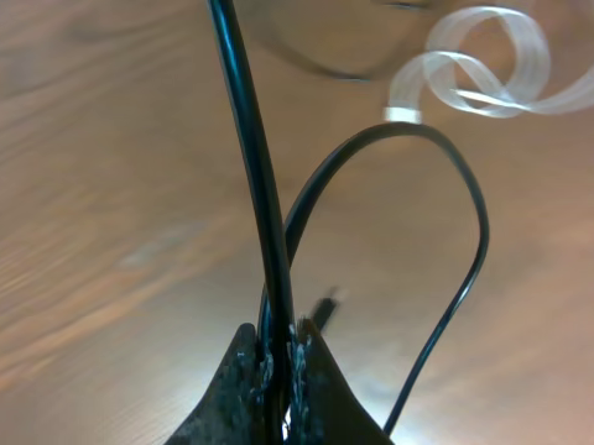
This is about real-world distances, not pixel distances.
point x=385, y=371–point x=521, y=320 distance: 14.5 centimeters
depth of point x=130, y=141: 39.4 centimeters
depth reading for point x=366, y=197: 40.8 centimeters
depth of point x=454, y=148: 41.5 centimeters
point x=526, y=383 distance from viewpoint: 41.2 centimeters
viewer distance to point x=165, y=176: 39.5 centimeters
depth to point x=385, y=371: 40.3 centimeters
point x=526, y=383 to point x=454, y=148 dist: 24.3 centimeters
